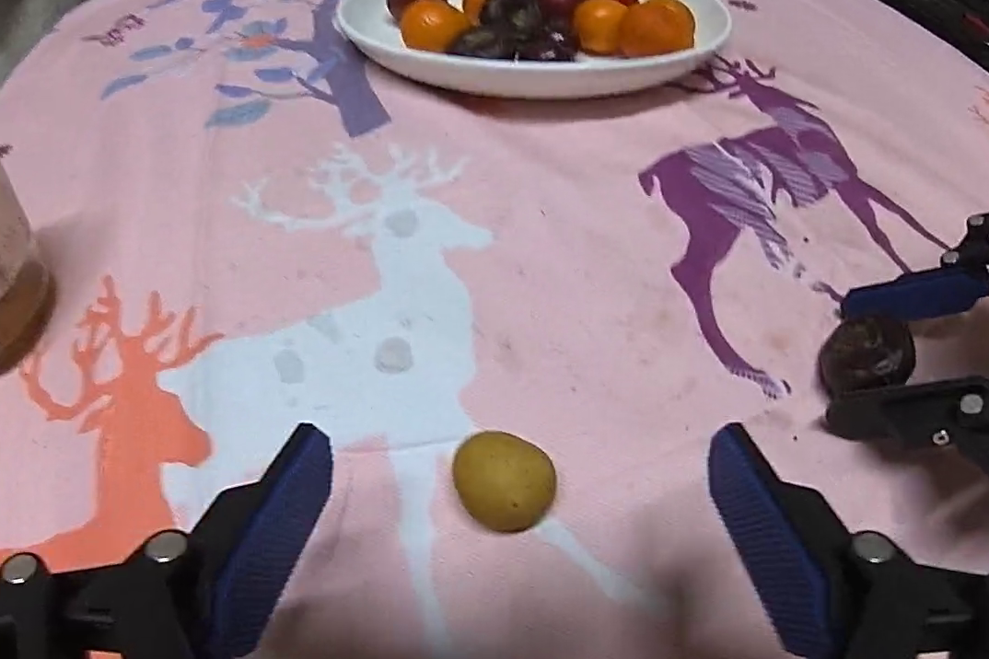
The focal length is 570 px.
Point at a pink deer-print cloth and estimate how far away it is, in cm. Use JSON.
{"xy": [435, 251], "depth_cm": 21.6}
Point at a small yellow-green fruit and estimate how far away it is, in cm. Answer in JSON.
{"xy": [506, 481], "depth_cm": 13.4}
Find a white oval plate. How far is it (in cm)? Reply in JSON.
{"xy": [674, 72], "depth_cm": 27.7}
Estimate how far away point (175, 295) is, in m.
0.20
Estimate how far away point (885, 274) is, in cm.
21.2
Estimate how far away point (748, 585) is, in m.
0.13
